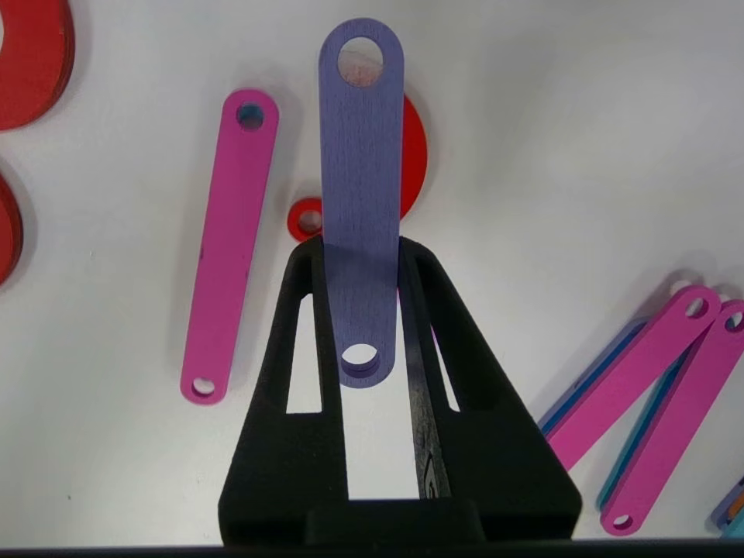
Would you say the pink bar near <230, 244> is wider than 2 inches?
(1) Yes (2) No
2

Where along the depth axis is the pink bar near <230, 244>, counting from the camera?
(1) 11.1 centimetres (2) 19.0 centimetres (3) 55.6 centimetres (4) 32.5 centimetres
2

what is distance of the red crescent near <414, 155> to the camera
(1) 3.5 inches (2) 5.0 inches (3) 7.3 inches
3

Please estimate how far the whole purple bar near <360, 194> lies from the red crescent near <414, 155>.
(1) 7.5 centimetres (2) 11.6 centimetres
1

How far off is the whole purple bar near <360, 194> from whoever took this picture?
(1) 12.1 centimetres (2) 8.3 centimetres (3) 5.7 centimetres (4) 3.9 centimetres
1

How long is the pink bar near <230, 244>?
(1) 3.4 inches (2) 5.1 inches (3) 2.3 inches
2

